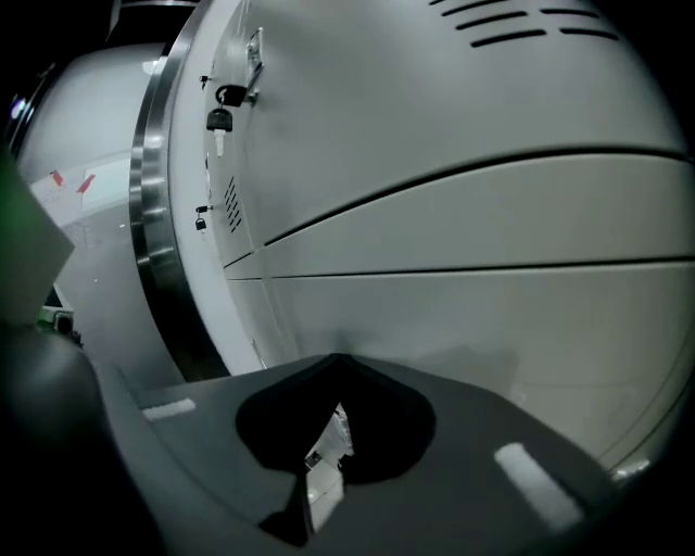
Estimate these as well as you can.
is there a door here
yep
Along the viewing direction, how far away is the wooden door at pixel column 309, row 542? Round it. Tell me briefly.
I can't spot any wooden door.
